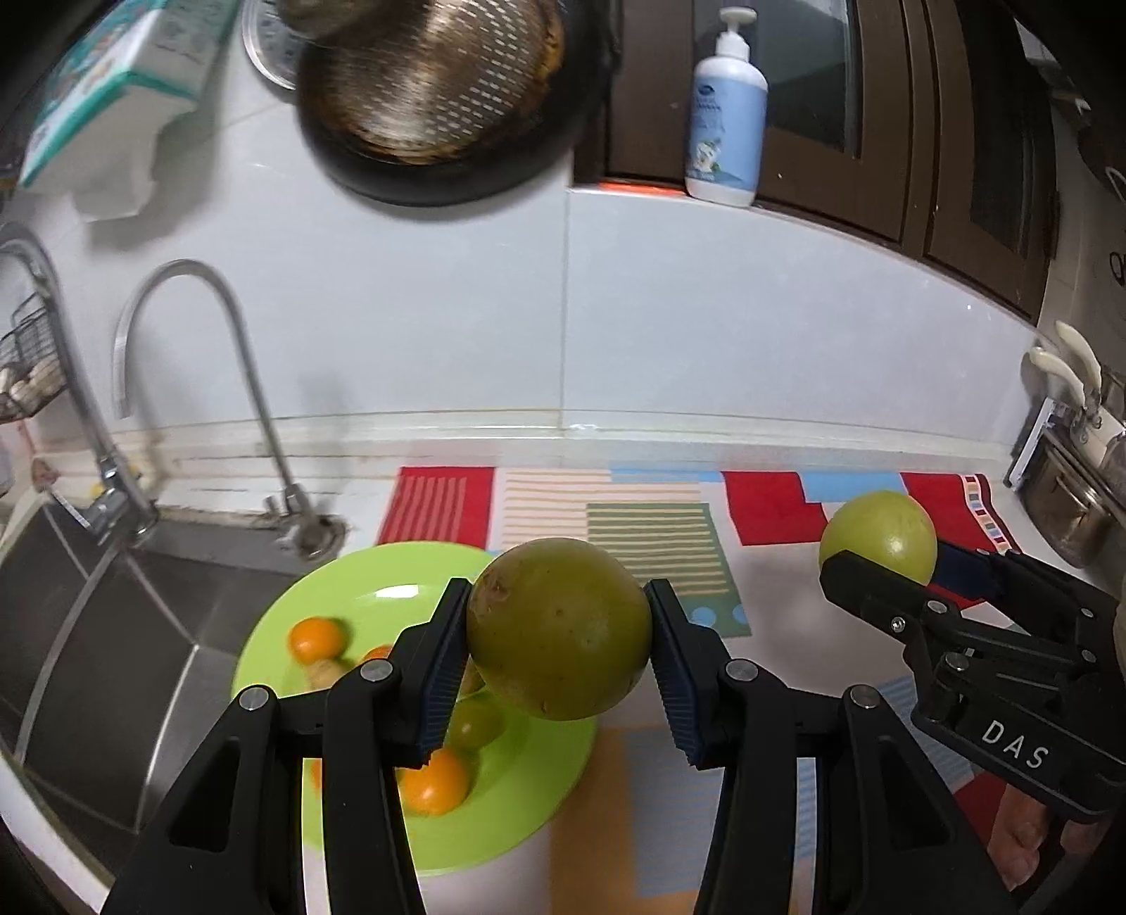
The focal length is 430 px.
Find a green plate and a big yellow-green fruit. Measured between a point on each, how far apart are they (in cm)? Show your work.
Green plate: pixel (525, 789), depth ≈ 17.1 cm
Big yellow-green fruit: pixel (560, 627), depth ≈ 8.5 cm
Offset across the image ≈ 12.2 cm
Depth offset = 17.1 - 8.5 = 8.6 cm
Total distance = sqrt(offset across the image^2 + depth offset^2) = sqrt(12.2^2 + 8.6^2) = 14.9 cm
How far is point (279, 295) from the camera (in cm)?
28.9
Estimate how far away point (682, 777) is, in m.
0.186
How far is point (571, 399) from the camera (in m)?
0.363
